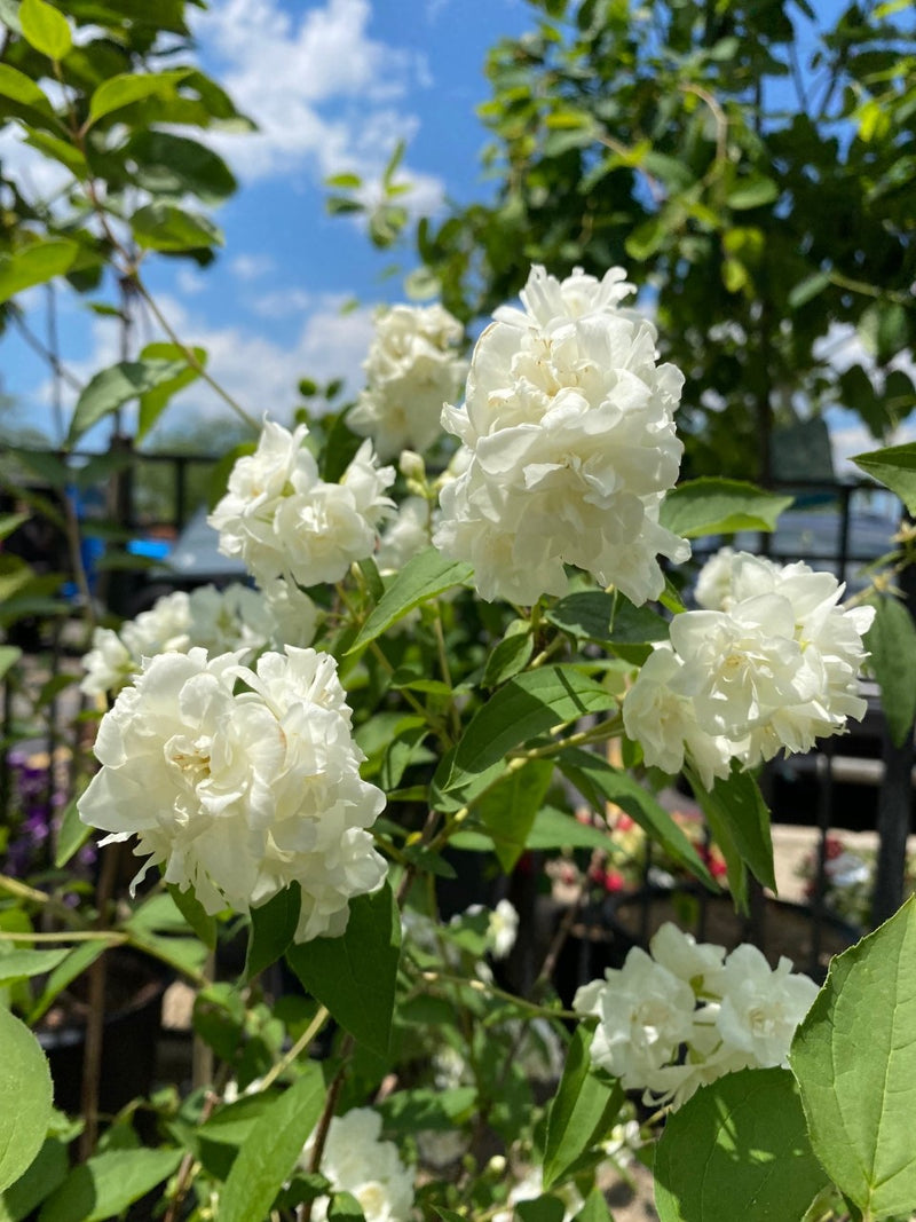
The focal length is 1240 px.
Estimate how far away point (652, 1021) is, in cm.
37.0
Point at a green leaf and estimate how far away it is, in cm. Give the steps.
Pixel: (522, 717)
Endpoints: (434, 779), (587, 678)
Size in pixels = sqrt((587 - 434)^2 + (779 - 678)^2) = 183 px
True size ≈ 4.8 cm
Depth = focal length * true size / size in pixels = 1240 * 4.8 / 183 = 32.5 cm
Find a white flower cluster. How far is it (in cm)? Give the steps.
Pixel: (566, 444)
Endpoints: (551, 591), (581, 272)
Size in pixels = sqrt((581 - 551)^2 + (591 - 272)^2) = 320 px
True size ≈ 7.6 cm
Depth = focal length * true size / size in pixels = 1240 * 7.6 / 320 = 29.4 cm
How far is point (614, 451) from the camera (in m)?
0.287
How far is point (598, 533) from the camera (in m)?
0.292
